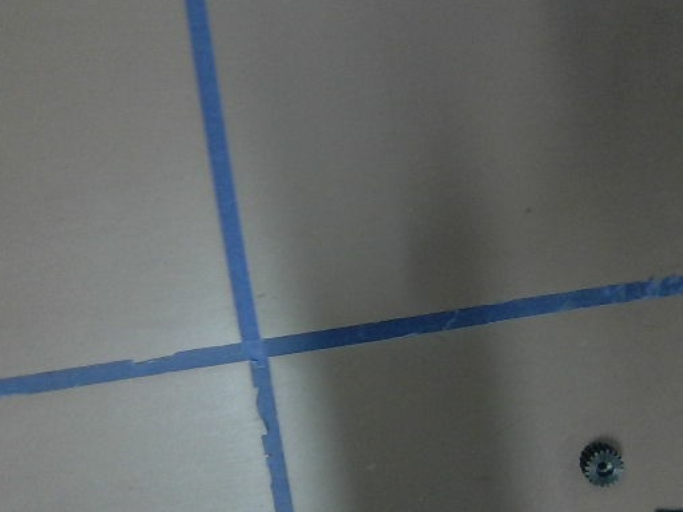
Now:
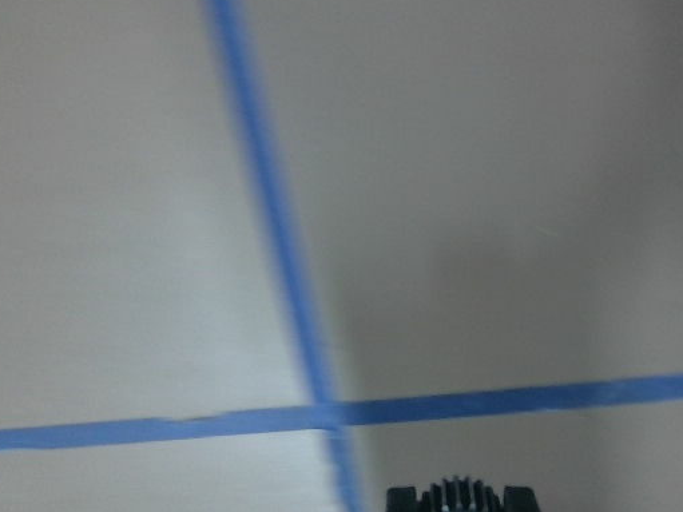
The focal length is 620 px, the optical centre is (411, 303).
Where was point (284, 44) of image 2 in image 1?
[184, 81]
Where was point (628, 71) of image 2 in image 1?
[418, 95]
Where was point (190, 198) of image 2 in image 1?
[117, 191]
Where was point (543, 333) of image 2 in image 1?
[380, 278]
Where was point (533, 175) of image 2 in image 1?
[363, 166]
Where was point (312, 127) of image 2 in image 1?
[206, 137]
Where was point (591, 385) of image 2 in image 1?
[418, 315]
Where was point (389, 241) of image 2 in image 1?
[266, 216]
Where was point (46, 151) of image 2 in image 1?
[6, 161]
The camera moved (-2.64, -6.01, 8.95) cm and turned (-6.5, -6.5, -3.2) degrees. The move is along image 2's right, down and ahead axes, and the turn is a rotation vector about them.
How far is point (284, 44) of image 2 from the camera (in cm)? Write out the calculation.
Match in image 1: (184, 81)
Lens distortion: small
Corrected for the turn = (184, 81) rotated by (6.5, 6.5, 3.2) degrees = (267, -4)
Disparity in y = -4 - 44 = -48 px
Pixels from centre = -4 - 303 = -307 px
Depth = (focal length · move down - pixels from centre · move ahead) / disparity = (620 · (-6.01) - (-307) · 8.95) / (-48) = (-3726.2 - (-2747.65)) / (-48) = -978.55 / (-48) = 20.4 cm
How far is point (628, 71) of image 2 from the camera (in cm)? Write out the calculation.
Match in image 1: (418, 95)
Lens distortion: small
Corrected for the turn = (418, 95) rotated by (6.5, 6.5, 3.2) degrees = (505, 14)
Disparity in x = 505 - 628 = -123 px
Pixels from centre = 505 - 411 = 94 px
Depth = (focal length · move right - pixels from centre · move ahead) / disparity = (620 · (-2.64) - 94 · 8.95) / (-123) = (-1636.8 - 841.3) / (-123) = -2478.1 / (-123) = 20.1 cm
